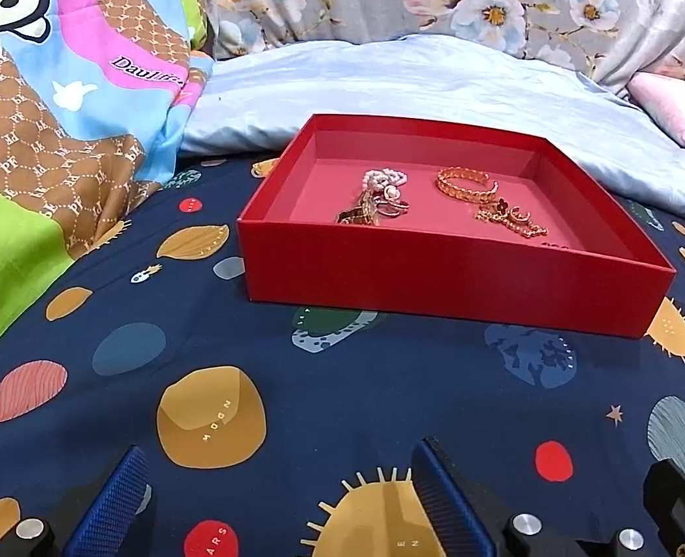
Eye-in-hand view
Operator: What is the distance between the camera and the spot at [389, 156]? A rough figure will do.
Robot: Around 39 centimetres
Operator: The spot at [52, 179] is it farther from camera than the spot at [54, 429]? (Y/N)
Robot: Y
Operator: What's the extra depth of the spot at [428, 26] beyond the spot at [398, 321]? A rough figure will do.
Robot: Around 77 centimetres
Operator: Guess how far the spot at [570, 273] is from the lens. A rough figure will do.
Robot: Around 18 centimetres
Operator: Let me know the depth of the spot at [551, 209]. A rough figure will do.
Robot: Around 33 centimetres
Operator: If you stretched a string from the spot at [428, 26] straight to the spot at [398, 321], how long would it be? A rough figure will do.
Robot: Around 109 centimetres
